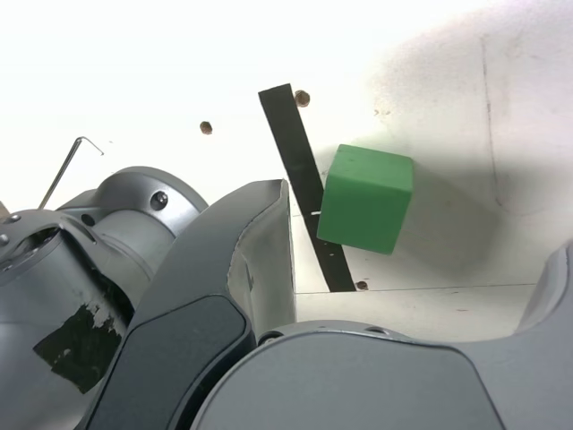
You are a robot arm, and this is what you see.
Quick one: is the green cube under 6.9 cm wide?
yes
Give me the direct distance from the narrow black strip located at (x=277, y=100) to the green cube located at (x=369, y=181). Report lengths in cm. Answer in a sentence.
The straight-line distance between the narrow black strip located at (x=277, y=100) and the green cube located at (x=369, y=181) is 7.1 cm.
